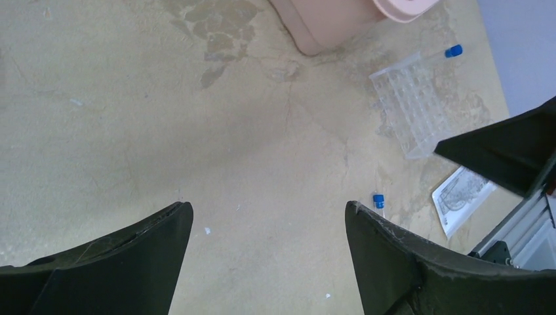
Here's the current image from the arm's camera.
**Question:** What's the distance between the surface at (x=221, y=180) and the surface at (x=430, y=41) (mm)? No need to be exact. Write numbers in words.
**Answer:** four hundred fifteen millimetres

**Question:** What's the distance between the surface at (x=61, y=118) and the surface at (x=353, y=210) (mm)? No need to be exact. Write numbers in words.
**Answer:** two hundred thirty-seven millimetres

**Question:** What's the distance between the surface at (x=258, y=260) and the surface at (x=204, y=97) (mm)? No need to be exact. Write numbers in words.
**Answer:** one hundred seventy-four millimetres

